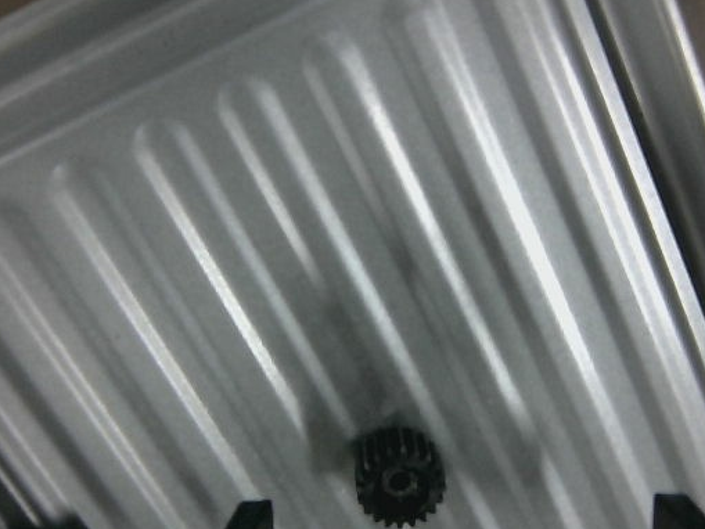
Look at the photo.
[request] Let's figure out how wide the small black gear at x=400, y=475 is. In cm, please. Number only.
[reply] 2.1
